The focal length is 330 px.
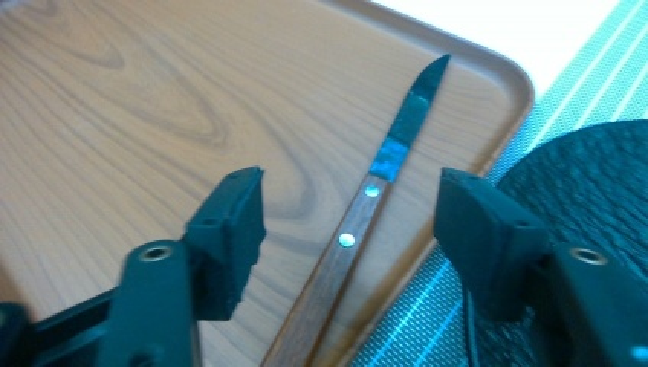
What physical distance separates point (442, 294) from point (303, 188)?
0.260 ft

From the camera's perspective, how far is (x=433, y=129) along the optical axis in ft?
0.603

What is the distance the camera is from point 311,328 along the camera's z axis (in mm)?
122

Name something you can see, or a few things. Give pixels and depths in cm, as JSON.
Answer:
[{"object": "woodgrain tray", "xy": [115, 100], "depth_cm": 20.5}, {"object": "slim steel-bladed knife", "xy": [359, 230], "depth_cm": 14.2}]

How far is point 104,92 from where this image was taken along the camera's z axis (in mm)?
209

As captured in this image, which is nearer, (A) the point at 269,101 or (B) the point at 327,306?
(B) the point at 327,306

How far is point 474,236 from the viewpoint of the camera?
3.23 inches

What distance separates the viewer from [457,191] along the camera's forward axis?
91mm

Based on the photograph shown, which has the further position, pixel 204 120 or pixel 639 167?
pixel 204 120

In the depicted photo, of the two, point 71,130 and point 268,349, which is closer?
point 268,349

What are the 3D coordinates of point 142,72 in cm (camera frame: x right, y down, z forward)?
(-11.9, -7.3, 21.8)

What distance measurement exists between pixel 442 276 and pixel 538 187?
0.056m

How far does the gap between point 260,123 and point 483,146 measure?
0.123 metres

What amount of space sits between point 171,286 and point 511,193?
0.133 meters

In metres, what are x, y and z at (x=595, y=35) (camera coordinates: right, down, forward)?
(0.186, -0.101, 0.226)

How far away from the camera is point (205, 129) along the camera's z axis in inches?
7.48

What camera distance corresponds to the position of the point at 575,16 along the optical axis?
239mm

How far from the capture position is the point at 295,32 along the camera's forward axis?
235mm
